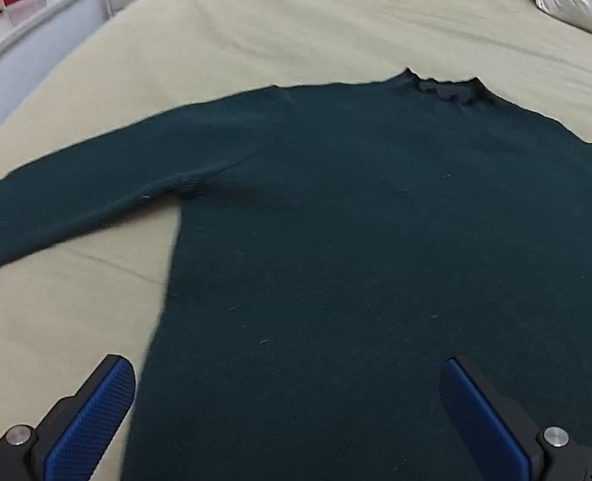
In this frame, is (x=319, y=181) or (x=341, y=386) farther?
(x=319, y=181)

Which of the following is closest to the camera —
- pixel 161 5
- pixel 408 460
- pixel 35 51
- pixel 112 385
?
pixel 112 385

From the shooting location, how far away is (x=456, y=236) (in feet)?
0.862

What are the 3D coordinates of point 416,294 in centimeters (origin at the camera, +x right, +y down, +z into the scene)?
(8.0, 3.6, 23.5)

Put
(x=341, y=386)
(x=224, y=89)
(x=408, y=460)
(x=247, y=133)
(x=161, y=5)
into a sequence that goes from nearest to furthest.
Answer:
(x=408, y=460)
(x=341, y=386)
(x=247, y=133)
(x=224, y=89)
(x=161, y=5)

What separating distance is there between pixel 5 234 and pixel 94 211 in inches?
3.84

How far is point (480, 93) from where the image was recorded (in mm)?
389

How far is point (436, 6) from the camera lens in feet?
2.164

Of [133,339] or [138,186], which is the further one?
[138,186]

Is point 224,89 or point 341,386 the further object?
point 224,89

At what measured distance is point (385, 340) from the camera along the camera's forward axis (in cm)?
21.5

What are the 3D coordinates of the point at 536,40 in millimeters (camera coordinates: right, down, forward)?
(541, -447, 608)

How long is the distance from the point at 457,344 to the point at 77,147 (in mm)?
388

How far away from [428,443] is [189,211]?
0.747 feet

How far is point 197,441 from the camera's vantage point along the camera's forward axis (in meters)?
0.178

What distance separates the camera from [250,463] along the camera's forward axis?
0.172 meters

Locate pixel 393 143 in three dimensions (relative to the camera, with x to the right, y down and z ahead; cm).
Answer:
(8.9, -8.9, 32.4)

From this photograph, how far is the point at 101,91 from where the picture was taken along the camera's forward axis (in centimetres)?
40.7

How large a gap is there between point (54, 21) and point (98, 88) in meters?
1.249

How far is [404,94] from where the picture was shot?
1.271ft

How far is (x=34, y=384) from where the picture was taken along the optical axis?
7.41 inches

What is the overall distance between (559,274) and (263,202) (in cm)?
24.4

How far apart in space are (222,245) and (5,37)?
1386 mm
